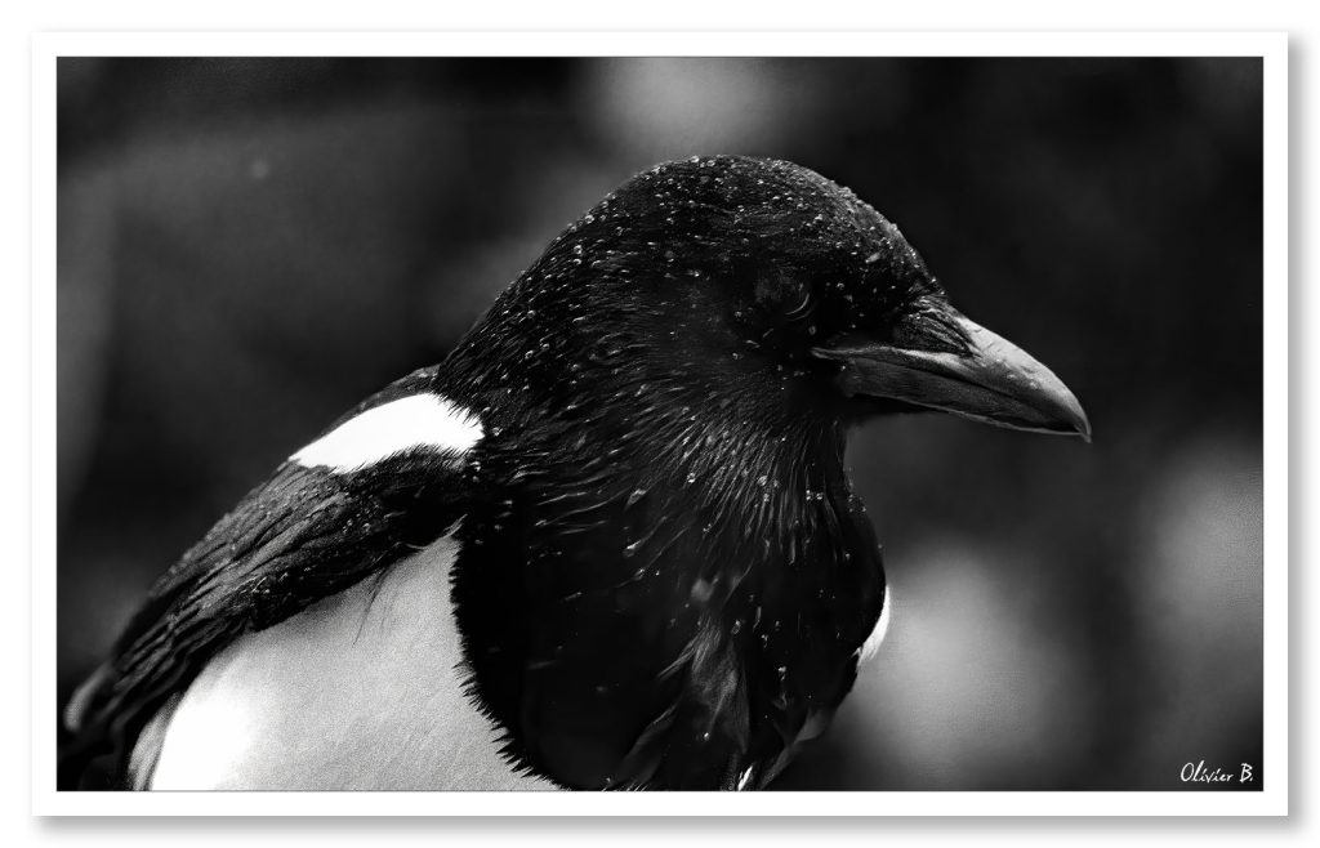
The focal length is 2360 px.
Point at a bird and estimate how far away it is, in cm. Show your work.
Location: (572, 520)
Edges: (66, 781), (960, 315)
Size in the image = sqrt((960 - 66)^2 + (781 - 315)^2) = 1008 px
True size ≈ 13.5 cm
Distance = focal length * true size / size in the image = 2360 * 13.5 / 1008 = 31.6 cm
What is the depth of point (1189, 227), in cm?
35.0
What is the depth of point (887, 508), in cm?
36.9
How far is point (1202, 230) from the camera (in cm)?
35.2
